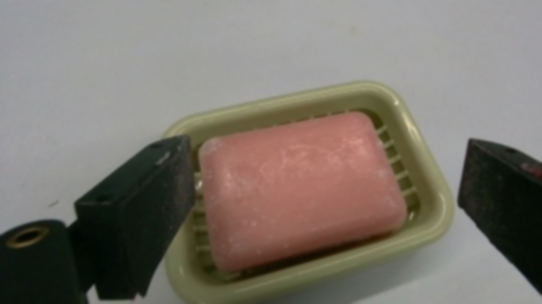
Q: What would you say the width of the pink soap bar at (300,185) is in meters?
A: Looks like 0.052m.
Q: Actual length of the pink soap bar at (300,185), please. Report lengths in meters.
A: close to 0.074m
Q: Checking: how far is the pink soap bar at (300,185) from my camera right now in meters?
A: The depth is 0.120m.
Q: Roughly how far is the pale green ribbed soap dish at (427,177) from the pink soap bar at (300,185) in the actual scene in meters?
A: About 0.062m, straight-line.
